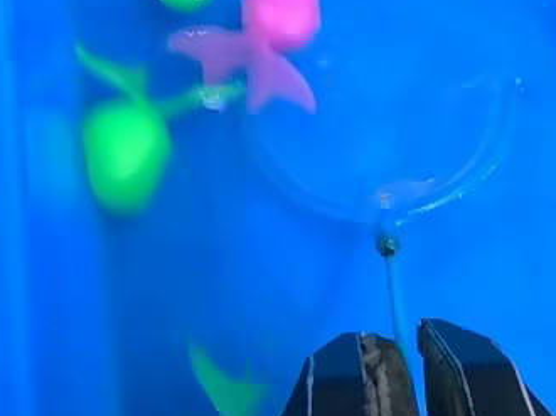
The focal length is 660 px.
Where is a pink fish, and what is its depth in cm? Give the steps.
Location: (280, 7)
Edges: (172, 36), (310, 40)
Apparent size = sqrt((310 - 172)^2 + (40 - 36)^2) = 138 px
True size ≈ 3.3 cm
Depth = focal length * true size / apparent size = 660 * 3.3 / 138 = 15.8 cm
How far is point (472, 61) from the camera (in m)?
0.176
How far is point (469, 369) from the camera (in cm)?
7.4
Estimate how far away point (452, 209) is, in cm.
16.2
